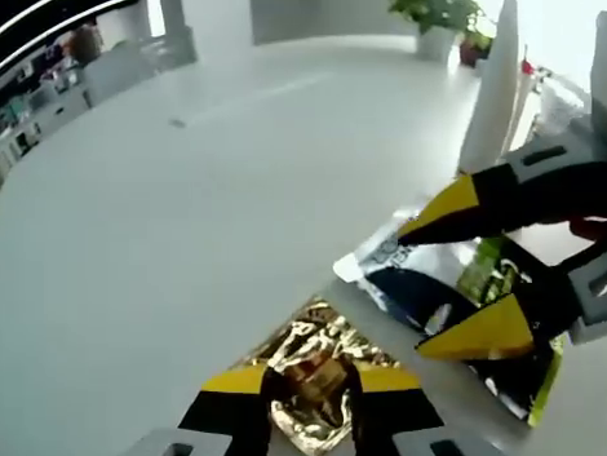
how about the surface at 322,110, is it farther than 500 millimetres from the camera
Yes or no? No
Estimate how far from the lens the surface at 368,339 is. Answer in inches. 5.2
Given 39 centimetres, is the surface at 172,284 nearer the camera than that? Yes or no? Yes
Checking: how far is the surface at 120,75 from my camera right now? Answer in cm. 71.9
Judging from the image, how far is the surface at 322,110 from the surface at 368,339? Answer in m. 0.296
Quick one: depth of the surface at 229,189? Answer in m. 0.225
